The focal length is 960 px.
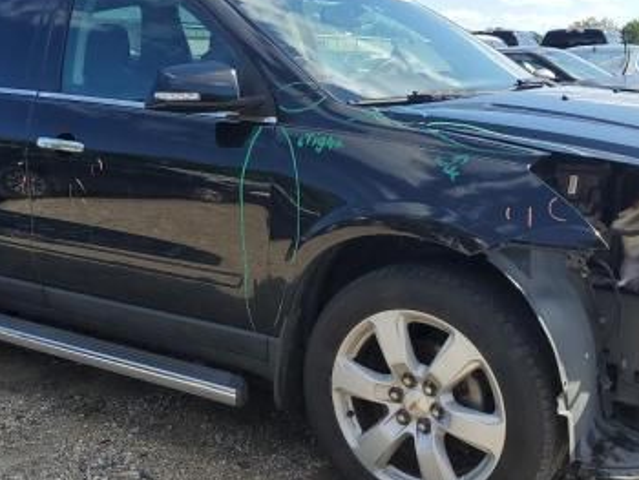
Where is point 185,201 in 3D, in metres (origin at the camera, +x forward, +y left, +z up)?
(3.50, 0.49, 0.14)

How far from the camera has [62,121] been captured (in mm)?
3844

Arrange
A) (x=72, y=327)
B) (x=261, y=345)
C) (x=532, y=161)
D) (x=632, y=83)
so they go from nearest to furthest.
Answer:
(x=532, y=161), (x=261, y=345), (x=72, y=327), (x=632, y=83)

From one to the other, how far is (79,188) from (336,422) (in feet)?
4.68

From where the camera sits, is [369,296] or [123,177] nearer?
[369,296]

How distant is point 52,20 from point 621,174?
243 centimetres

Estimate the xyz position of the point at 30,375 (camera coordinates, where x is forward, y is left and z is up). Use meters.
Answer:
(4.62, 1.41, -0.66)

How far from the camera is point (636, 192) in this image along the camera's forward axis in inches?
120

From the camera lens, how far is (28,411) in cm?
416

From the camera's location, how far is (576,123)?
310cm

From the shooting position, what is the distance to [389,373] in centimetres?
315

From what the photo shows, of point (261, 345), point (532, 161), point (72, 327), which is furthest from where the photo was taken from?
point (72, 327)

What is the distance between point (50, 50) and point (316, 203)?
1.56 m

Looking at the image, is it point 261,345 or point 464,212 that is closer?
point 464,212

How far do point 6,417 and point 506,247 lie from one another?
242 centimetres

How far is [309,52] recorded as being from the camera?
3483 millimetres

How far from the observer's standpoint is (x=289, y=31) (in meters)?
3.54

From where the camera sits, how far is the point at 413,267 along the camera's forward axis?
3.06 meters

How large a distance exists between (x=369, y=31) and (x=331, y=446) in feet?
5.51

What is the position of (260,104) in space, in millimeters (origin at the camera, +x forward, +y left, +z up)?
(3305, 204, 464)

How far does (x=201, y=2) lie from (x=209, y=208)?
0.79 metres

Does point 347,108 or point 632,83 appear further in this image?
point 632,83

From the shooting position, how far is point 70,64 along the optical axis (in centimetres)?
394
